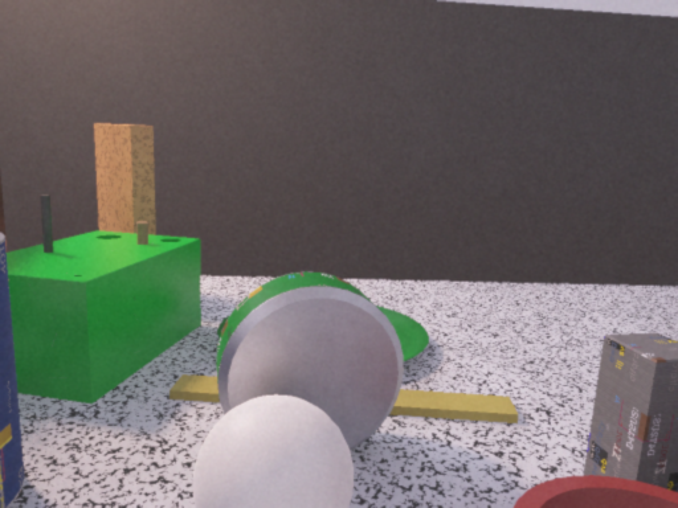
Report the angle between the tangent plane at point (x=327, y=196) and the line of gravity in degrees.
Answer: 0
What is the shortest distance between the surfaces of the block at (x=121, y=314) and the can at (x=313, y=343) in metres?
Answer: 0.081
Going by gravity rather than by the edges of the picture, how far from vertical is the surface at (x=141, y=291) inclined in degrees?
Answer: 0
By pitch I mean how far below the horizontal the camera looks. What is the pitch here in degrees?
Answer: 12
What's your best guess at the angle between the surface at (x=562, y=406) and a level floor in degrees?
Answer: 0
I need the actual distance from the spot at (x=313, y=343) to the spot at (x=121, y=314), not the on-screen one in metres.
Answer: 0.143
